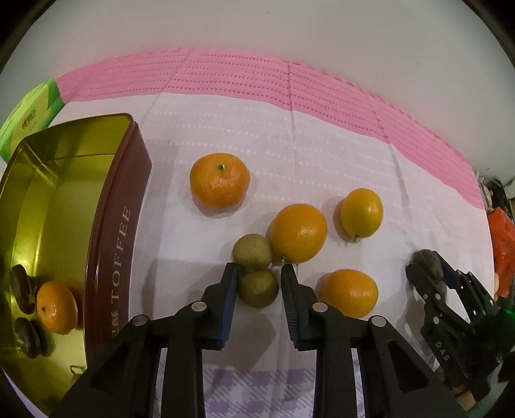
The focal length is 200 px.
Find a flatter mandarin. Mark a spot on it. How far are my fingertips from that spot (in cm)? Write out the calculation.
Where the fingertips would meet: at (257, 269), depth ≈ 13.1 cm
Flatter mandarin: at (219, 181), depth ≈ 11.5 cm
Forward = object depth - fingertip depth = 11.5 - 13.1 = -1.6 cm
Right of the fingertips ≈ -2.3 cm
Down from the fingertips ≈ -5.6 cm
Straight-line distance = √(forward² + right² + down²) = √((-1.6)² + (-2.3)² + (-5.6)²) = 6.3 cm
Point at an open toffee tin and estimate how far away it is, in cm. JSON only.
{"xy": [112, 225], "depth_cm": 8.8}
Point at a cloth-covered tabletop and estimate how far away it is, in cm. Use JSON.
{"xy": [322, 154], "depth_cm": 18.0}
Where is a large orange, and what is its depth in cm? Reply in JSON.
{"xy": [298, 233], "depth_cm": 11.0}
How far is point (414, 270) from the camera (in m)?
0.14
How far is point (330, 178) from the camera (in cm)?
17.0
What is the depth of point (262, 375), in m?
0.10
